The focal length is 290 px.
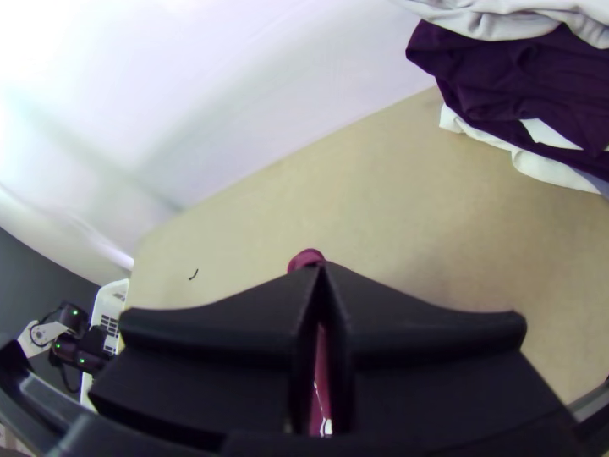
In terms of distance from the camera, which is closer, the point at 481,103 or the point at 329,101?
the point at 481,103

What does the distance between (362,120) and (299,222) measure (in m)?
0.197

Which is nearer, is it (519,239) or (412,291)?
(519,239)

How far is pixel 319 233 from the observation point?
0.403 meters

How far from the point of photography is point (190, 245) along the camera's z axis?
613mm

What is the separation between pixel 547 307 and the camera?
190 mm

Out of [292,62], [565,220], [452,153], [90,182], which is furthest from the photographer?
[90,182]

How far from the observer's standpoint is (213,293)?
1.605ft

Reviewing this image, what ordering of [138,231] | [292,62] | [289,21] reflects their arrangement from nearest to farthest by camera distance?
[289,21] → [292,62] → [138,231]

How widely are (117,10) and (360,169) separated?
0.527 m

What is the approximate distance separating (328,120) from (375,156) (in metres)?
0.210

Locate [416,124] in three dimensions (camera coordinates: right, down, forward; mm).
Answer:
(160, -146, 375)

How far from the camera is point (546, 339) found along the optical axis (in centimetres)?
17.9

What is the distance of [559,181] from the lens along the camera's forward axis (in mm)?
214

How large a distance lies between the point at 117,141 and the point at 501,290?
815 mm

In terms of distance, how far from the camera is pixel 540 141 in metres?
0.206

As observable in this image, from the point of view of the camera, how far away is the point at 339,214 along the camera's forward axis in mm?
394

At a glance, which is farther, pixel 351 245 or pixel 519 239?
pixel 351 245

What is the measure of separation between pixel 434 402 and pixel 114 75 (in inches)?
26.81

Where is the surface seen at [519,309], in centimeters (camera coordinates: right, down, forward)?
(19.7, 8.3, 20.9)

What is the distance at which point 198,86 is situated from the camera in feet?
1.644

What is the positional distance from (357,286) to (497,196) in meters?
0.279

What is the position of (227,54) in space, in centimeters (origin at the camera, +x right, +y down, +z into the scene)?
(-14.6, -31.0, 44.6)
